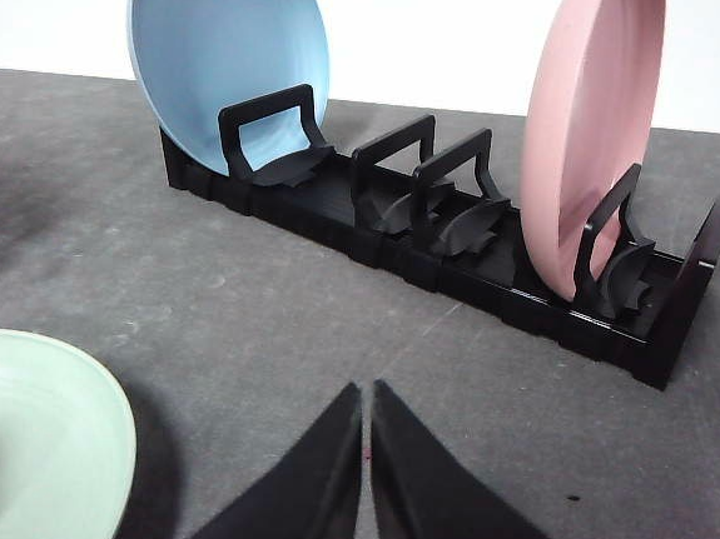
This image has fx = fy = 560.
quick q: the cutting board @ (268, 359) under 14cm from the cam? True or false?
This image doesn't seem to have a cutting board in it.
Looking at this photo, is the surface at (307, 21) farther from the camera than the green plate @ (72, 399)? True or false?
true
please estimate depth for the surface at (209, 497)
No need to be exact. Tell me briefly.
The surface at (209, 497) has a depth from the camera of 24cm.
